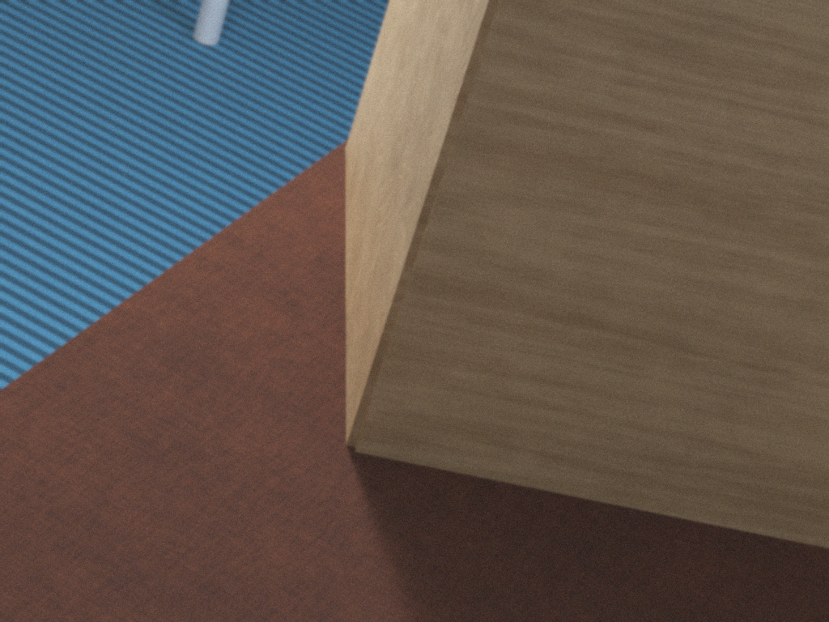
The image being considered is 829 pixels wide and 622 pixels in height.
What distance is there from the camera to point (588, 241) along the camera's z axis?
1.154m

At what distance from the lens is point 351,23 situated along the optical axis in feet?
10.290

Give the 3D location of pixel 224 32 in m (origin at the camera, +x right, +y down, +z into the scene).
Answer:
(-0.209, -0.306, 3.039)

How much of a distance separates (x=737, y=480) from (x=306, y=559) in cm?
20.7

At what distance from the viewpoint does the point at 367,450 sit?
3.975 feet

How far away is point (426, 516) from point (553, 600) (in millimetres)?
68

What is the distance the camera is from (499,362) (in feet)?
3.894

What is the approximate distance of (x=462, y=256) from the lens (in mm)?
1156

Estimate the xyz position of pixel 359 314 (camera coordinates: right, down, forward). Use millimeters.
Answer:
(-25, 2, 1258)

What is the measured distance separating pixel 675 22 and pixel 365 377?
0.711ft

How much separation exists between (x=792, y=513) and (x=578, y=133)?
0.223 metres

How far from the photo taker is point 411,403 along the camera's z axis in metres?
1.198

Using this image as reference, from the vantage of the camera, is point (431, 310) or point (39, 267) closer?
point (431, 310)

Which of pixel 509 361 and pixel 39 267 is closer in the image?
pixel 509 361

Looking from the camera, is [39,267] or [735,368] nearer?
[735,368]

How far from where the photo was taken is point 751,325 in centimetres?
117.9

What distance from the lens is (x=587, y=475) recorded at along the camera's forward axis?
122.2 cm

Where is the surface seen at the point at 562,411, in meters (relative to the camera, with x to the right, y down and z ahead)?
(0.064, 0.044, 1.202)

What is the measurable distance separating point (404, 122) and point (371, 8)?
1.954 meters

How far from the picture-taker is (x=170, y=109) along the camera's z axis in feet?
9.420

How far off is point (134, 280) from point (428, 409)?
56.01 inches
